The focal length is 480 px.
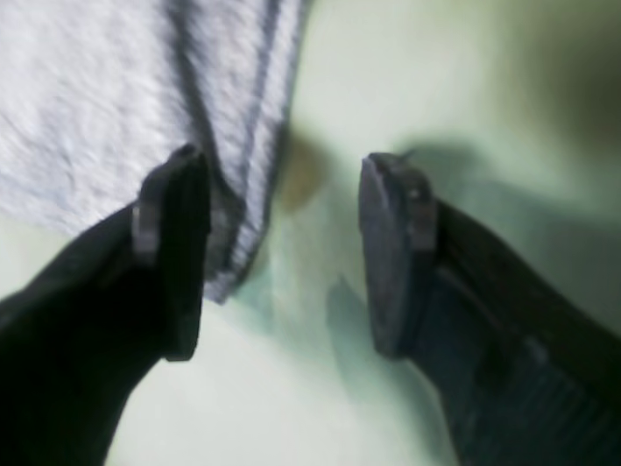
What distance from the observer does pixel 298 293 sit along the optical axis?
16.2cm

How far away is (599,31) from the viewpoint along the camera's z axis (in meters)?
0.109

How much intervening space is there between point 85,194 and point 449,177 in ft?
0.485

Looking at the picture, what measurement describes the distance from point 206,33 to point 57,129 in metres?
0.086

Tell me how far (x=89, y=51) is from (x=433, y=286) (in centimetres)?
16.7

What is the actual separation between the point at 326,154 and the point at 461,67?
0.149ft

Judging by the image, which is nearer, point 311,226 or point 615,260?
point 615,260

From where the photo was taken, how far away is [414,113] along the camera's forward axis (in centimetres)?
13.2

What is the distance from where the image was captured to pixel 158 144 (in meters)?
0.170

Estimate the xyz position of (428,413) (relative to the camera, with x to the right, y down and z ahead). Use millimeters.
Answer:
(36, 55, 148)

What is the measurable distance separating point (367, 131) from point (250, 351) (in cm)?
9.2

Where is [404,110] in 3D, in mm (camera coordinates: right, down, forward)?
(26, -34, 133)

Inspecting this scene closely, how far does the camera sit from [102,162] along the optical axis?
18.7 centimetres

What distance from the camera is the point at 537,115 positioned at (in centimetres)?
11.8

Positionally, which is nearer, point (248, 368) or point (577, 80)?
point (577, 80)

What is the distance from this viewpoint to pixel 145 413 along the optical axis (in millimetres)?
212

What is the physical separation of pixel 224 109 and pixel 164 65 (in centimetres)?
2.8

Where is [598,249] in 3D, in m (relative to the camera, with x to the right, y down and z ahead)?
(0.067, 0.004, 0.114)

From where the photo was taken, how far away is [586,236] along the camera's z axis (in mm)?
114

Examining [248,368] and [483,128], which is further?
[248,368]

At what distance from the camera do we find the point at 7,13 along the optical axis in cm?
20.1
